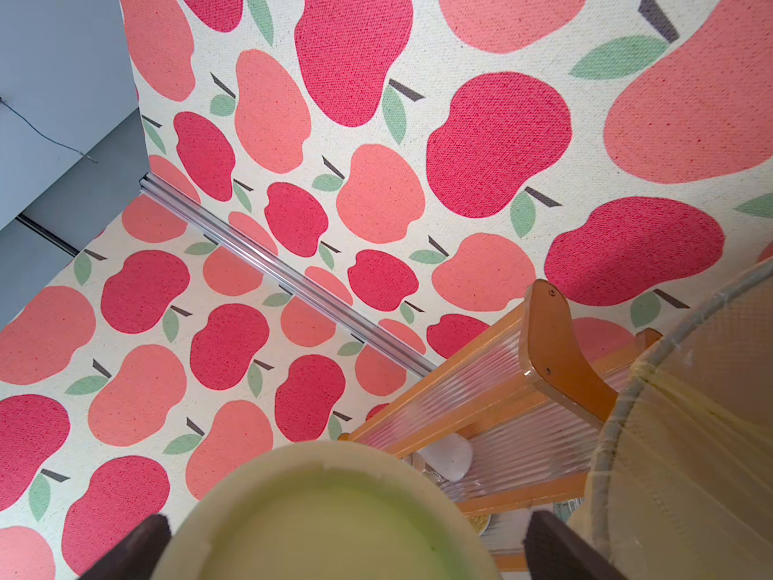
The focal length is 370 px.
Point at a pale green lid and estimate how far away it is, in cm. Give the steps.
Location: (328, 578)
Edges: (163, 554), (490, 554)
Size in pixels = 490 - 163 = 327 px
Real size ~ 7.3 cm
Distance from the camera = focal length * real size / size in pixels = 370 * 7.3 / 327 = 8.3 cm
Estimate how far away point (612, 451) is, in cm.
22.9
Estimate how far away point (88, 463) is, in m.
0.672
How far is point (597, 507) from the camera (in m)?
0.216
